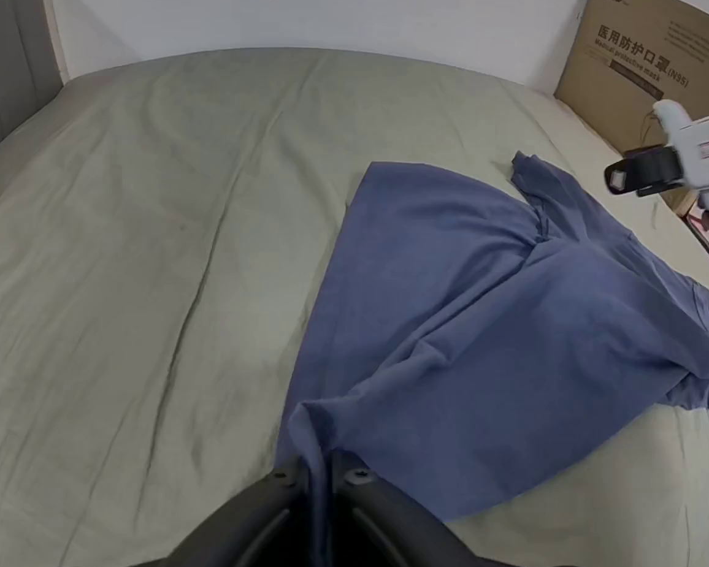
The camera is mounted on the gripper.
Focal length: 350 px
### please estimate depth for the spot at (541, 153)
I'd estimate 54.3cm.

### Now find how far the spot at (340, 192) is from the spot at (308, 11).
About 71.8cm, straight-line.

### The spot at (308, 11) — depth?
72.6cm, roughly.

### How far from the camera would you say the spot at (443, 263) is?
It's 29.7cm away.

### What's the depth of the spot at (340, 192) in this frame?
35.7cm, roughly.

